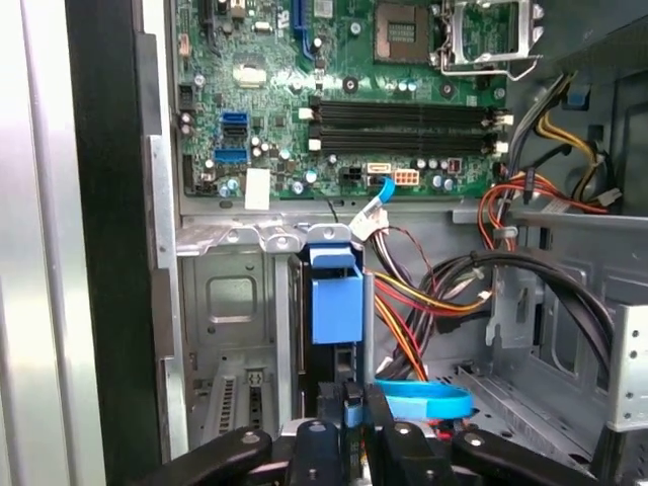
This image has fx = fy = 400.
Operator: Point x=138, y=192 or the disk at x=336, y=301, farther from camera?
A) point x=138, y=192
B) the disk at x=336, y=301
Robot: B
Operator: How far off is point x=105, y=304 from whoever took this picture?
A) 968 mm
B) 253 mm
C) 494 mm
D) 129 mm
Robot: D
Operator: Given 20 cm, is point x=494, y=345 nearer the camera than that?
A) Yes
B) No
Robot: B
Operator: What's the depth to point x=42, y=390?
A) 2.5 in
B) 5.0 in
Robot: B
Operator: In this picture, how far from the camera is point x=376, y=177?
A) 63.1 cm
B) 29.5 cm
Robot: B
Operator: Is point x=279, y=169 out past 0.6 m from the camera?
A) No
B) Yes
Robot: A
